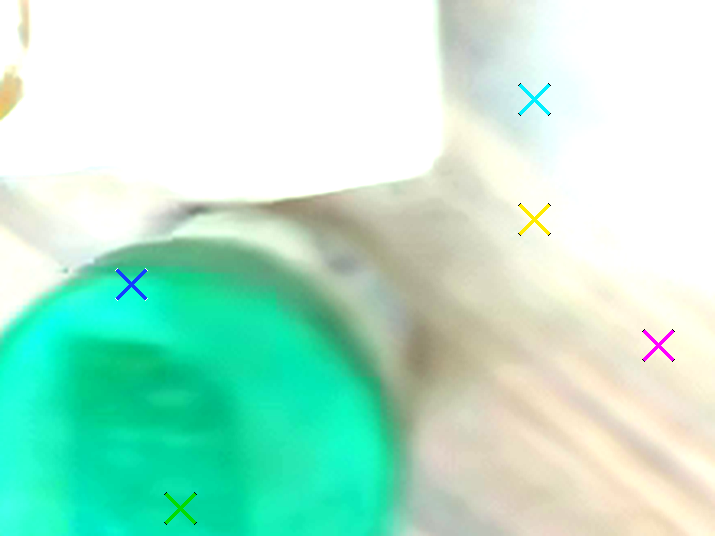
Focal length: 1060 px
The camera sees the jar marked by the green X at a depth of 146 mm.
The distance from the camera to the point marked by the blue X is 142 mm.
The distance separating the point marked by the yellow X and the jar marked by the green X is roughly 107 mm.
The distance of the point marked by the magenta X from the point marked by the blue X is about 125 mm.
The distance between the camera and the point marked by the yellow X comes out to 222 mm.
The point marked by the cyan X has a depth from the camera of 218 mm.
